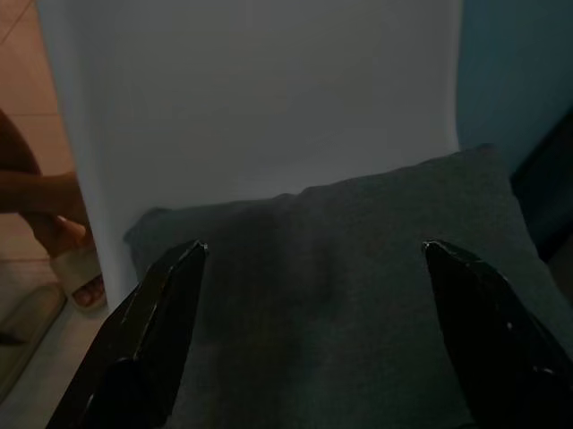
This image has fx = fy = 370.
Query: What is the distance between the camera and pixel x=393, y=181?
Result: About 38.9 cm from the camera.
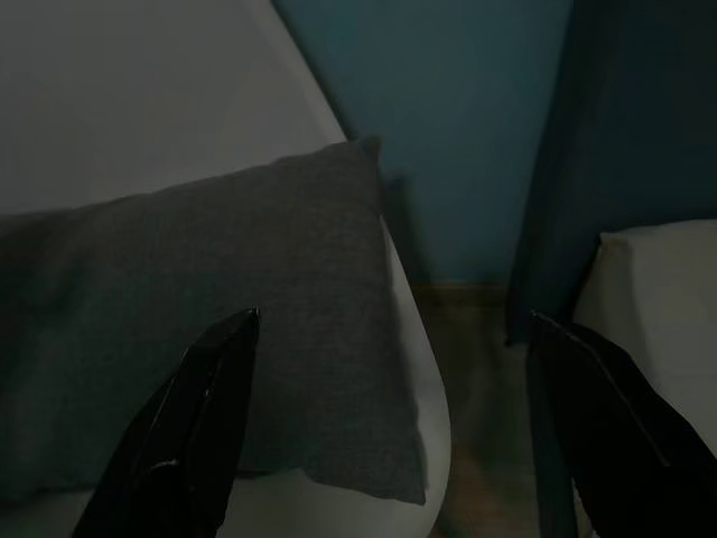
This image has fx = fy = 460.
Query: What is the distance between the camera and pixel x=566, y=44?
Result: About 40.7 cm from the camera.
